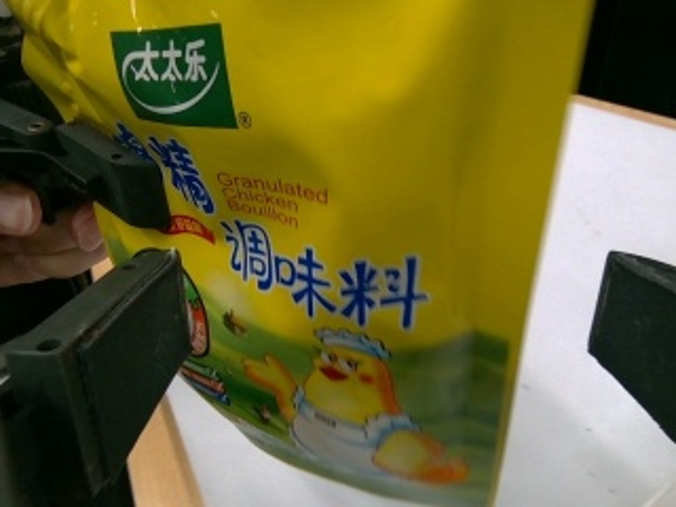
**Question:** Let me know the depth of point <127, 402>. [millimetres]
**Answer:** 74 mm.

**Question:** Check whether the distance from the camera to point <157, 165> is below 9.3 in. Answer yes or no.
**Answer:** Yes.

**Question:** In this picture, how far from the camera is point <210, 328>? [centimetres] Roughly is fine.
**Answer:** 14 cm.

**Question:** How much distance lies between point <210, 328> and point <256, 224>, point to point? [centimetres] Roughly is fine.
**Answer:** 5 cm.

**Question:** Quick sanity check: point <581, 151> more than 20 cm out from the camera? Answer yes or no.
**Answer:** Yes.

